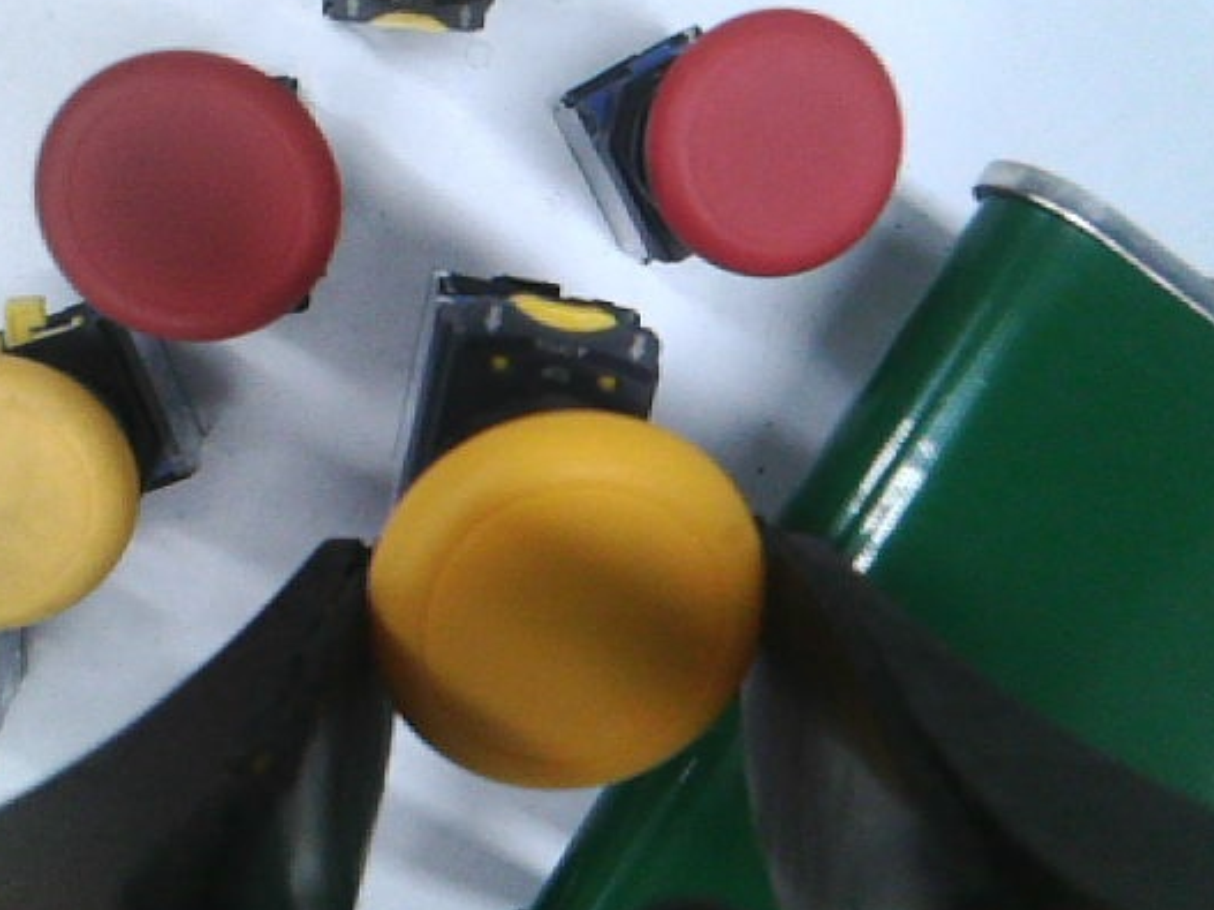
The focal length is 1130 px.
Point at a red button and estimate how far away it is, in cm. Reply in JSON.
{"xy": [187, 176], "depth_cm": 14.8}
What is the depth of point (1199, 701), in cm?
19.9
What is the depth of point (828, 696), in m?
0.100
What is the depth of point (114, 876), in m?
0.061
